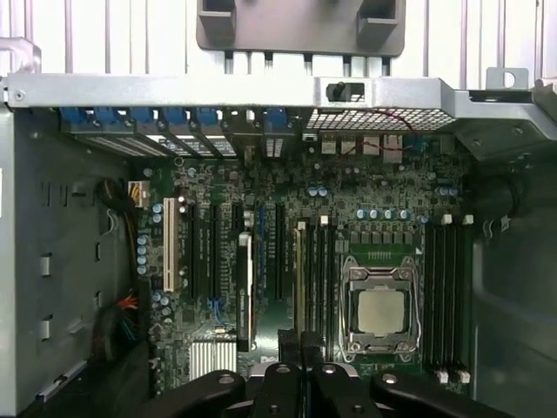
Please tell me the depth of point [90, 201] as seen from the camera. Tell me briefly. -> Estimated at 258 mm.
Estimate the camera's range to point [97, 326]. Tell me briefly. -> 261 mm or so.
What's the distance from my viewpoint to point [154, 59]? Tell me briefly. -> The depth is 342 mm.
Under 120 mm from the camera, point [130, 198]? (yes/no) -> No.
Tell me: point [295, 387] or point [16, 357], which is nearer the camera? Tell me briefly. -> Point [295, 387].
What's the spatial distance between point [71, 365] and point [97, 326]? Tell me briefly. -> Best guess: 33 mm.
